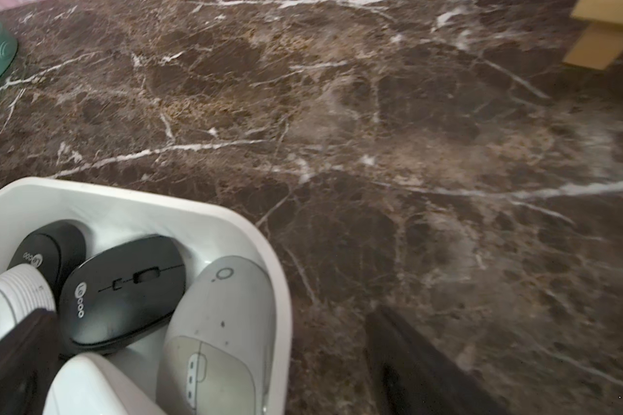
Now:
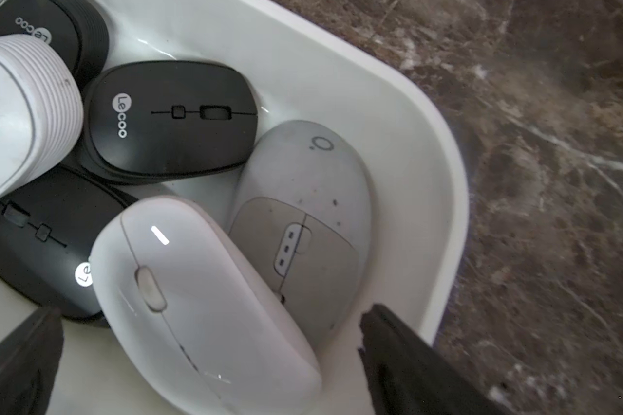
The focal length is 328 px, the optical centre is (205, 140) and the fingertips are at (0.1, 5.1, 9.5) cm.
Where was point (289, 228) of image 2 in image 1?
[190, 359]
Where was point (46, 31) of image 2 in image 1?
[39, 256]
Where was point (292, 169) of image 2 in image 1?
[196, 304]
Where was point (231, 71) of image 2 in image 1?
[162, 238]
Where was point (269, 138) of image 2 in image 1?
[196, 280]
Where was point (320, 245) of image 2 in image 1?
[214, 368]
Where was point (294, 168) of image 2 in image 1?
[198, 302]
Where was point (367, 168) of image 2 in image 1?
[270, 280]
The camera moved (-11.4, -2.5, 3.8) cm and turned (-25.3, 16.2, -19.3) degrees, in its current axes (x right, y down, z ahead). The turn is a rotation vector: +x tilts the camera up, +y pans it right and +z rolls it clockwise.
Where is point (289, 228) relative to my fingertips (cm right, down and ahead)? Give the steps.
In image 1: (190, 359)
Lens distortion: small
With the camera's turn undone = (190, 359) rotated by (25.3, -16.2, 19.3) degrees = (60, 169)
Parallax in x = 60 − 289 = -229 px
Pixels from centre = 60 − 205 = -145 px
Depth = (focal length × move right − pixels from centre × move ahead) ÷ parallax = (328 × (-11.4) − (-145) × 3.8) ÷ (-229) = (-3739.2 − (-551)) ÷ (-229) = -3188.2 ÷ (-229) = 13.9 cm
Right of the camera ≈ 3.6 cm
Down from the camera ≈ 3.5 cm
From the fingertips = (right, down, depth) − fingertips = (3.6, 3.5, 13.9) − (0.1, 5.1, 9.5) = (3.5, -1.6, 4.4) cm
Is that point where the fingertips would close? no
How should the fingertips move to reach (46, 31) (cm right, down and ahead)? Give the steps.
In image 1: (39, 256)
Lens distortion: small
With the camera's turn undone = (39, 256) rotated by (25.3, -16.2, 19.3) degrees = (-106, 26)
Parallax in x = -106 − 46 = -152 px
Pixels from centre = -106 − 205 = -311 px
Depth = (focal length × move right − pixels from centre × move ahead) ÷ parallax = (328 × (-11.4) − (-311) × 3.8) ÷ (-152) = (-3739.2 − (-1181.8)) ÷ (-152) = -2557.4 ÷ (-152) = 16.8 cm
Right of the camera ≈ -8.2 cm
Down from the camera ≈ -5.2 cm
From the fingertips = (right, down, depth) − fingertips = (-8.2, -5.2, 16.8) − (0.1, 5.1, 9.5) = (-8.3, -10.3, 7.3) cm
Is that point where the fingertips would close? no
